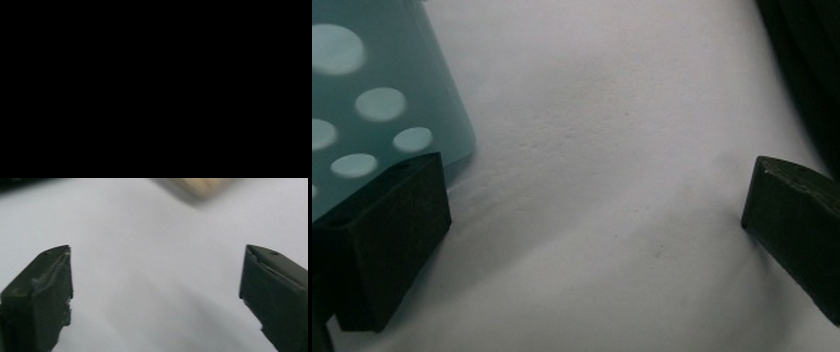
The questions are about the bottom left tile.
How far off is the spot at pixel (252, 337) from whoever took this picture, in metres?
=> It's roughly 0.125 metres from the lens.
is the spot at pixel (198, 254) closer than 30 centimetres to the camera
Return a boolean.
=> True
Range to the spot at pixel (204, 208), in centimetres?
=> That's 16.5 centimetres.
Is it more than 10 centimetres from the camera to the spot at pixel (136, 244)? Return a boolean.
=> True
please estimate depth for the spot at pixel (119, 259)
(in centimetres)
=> The depth is 14.4 centimetres.
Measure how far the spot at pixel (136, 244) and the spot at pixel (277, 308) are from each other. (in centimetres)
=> Somewhere around 8.7 centimetres.
